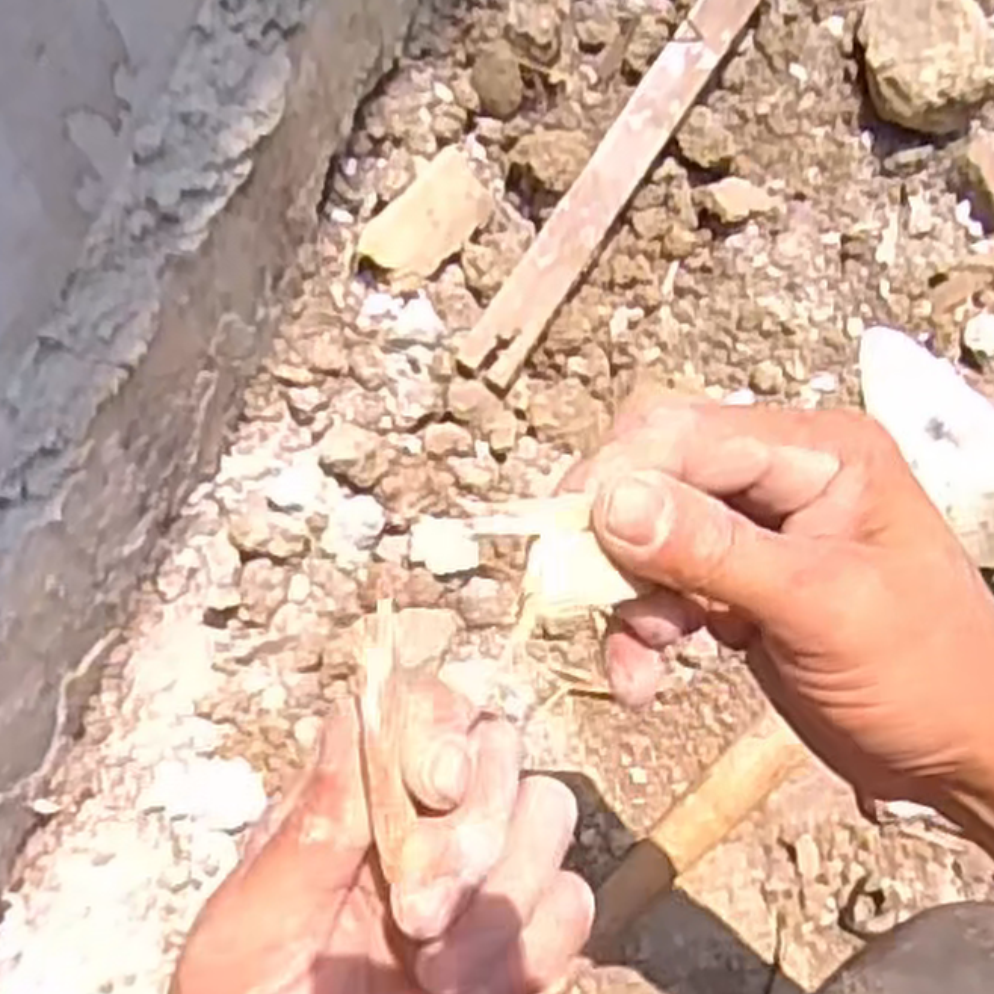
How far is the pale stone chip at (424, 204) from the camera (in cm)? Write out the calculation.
Edges: (469, 154), (371, 266)
True size ~ 8.5 cm
Size in the image = sqrt((469 - 371)**2 + (266 - 154)**2) = 149 px
Focal length ~ 1200 px
Distance from the camera = focal length * true size / size in the image = 1200 * 8.5 / 149 = 68.5 cm
